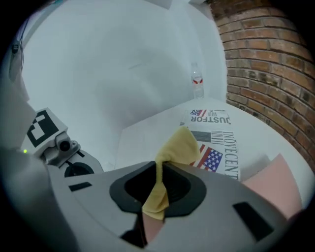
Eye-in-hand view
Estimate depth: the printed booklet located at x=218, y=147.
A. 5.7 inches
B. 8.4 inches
A.
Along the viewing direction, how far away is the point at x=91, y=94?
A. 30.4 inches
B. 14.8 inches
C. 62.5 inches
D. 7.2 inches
B.
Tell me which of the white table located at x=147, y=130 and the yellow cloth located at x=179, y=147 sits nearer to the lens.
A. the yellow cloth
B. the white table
A.
